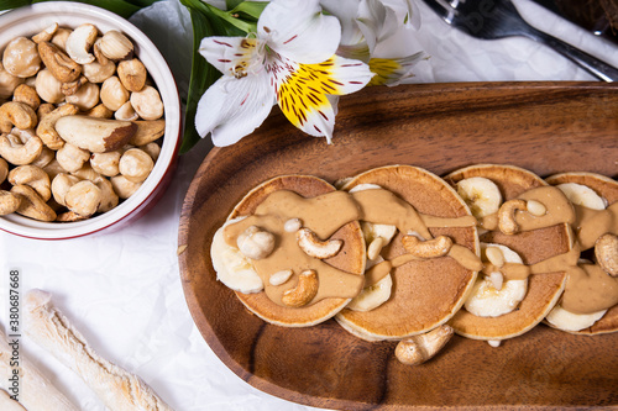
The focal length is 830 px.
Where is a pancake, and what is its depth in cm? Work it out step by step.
Pixel: (417, 278)
Edges: (406, 336), (430, 173)
Apparent size = sqrt((430 - 406)^2 + (336 - 173)^2) = 165 px
Actual size ≈ 8.9 cm
Depth = focal length * actual size / apparent size = 830 * 8.9 / 165 = 44.8 cm
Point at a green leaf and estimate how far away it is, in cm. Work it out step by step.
Pixel: (197, 77)
Edges: (186, 152), (202, 12)
Apparent size = sqrt((202 - 186)^2 + (152 - 12)^2) = 141 px
Actual size ≈ 7.4 cm
Depth = focal length * actual size / apparent size = 830 * 7.4 / 141 = 43.6 cm
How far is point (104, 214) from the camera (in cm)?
43.4
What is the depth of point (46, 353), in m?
0.509
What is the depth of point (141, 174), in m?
0.435
